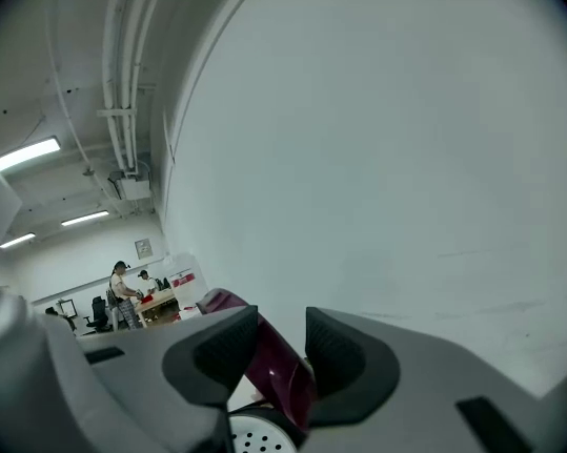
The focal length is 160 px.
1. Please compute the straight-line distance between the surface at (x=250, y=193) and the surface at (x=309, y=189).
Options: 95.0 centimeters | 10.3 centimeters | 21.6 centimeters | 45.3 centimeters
21.6 centimeters
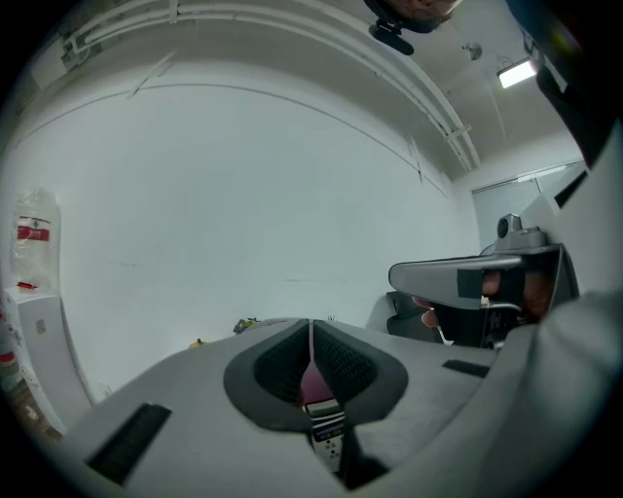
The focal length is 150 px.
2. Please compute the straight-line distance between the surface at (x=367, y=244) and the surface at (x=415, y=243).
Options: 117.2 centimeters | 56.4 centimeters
56.4 centimeters
